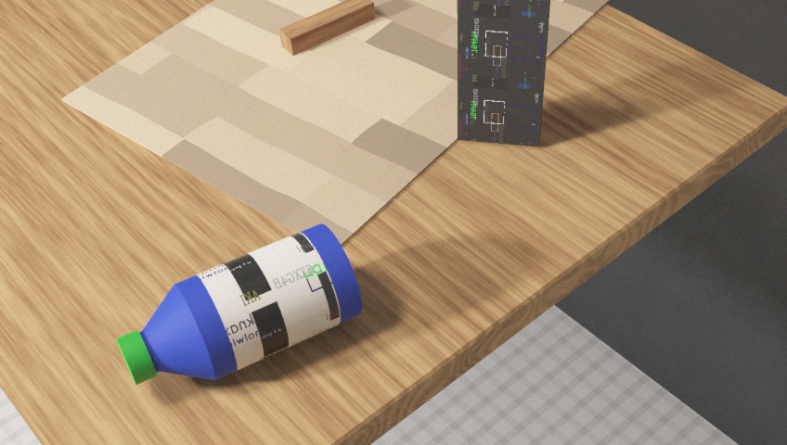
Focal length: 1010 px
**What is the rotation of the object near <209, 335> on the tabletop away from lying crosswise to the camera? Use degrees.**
29

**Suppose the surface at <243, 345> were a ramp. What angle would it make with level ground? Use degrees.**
77

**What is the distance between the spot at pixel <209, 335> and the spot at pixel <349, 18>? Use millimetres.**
380

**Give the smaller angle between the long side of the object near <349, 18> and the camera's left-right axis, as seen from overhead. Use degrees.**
36

